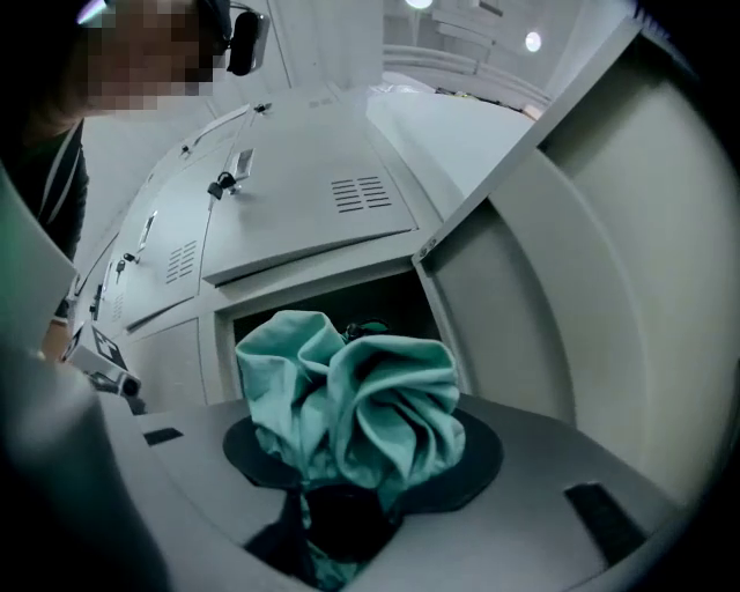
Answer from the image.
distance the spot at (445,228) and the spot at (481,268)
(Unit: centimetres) 4.3
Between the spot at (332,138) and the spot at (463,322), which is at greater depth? spot at (332,138)
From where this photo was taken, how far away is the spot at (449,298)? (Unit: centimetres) 15.1
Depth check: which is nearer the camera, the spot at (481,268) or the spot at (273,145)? spot at (481,268)
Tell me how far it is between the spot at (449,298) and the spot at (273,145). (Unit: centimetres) 40.1
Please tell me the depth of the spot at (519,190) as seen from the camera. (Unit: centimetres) 7.3
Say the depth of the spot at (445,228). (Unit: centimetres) 13.0
